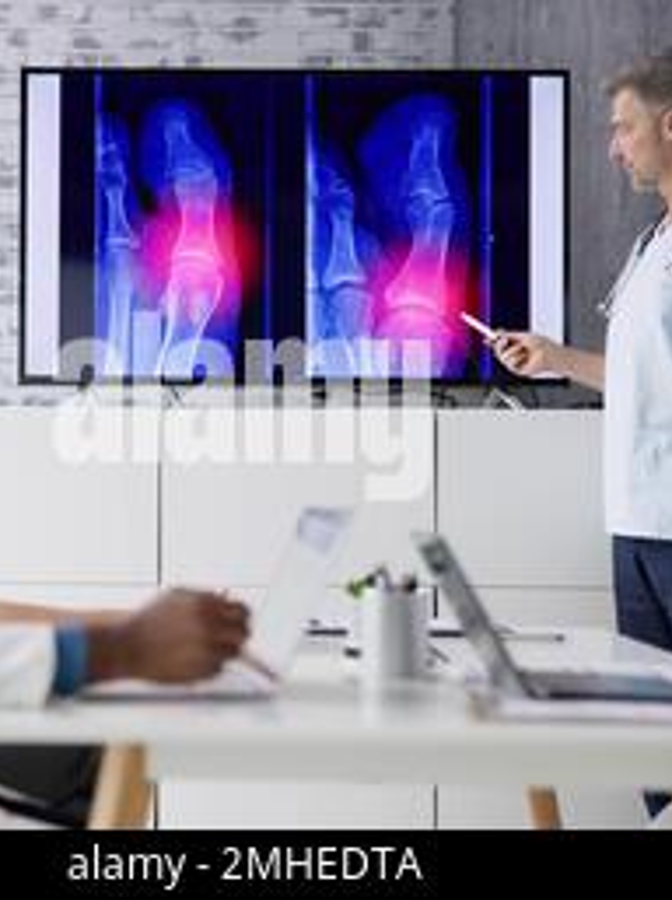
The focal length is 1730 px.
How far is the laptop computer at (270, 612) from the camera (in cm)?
198.8
